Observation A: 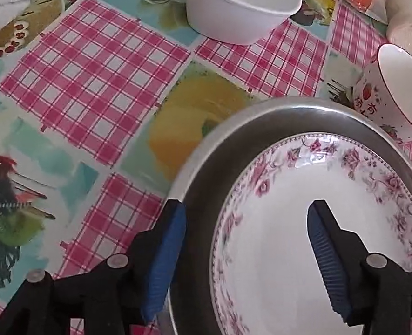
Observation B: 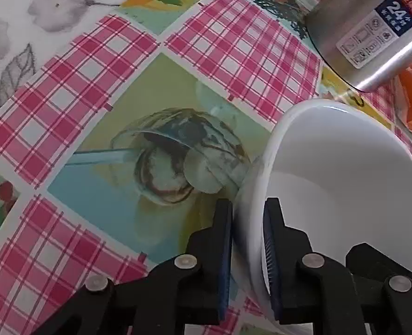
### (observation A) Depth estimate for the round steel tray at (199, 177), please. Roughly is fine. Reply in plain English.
Around 15 centimeters.

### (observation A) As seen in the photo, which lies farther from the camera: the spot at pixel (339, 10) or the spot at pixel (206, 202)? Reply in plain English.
The spot at pixel (339, 10), by depth.

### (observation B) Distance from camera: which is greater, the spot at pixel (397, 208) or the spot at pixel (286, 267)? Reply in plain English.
That would be the spot at pixel (397, 208).

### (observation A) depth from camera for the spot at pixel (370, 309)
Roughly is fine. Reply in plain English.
Estimated at 6 centimeters.

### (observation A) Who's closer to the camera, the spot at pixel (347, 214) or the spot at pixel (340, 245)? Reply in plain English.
I'd say the spot at pixel (340, 245).

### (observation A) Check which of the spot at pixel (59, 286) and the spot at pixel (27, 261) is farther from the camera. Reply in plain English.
The spot at pixel (27, 261) is more distant.

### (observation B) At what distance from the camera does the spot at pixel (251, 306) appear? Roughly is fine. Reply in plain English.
I'd say 15 centimeters.

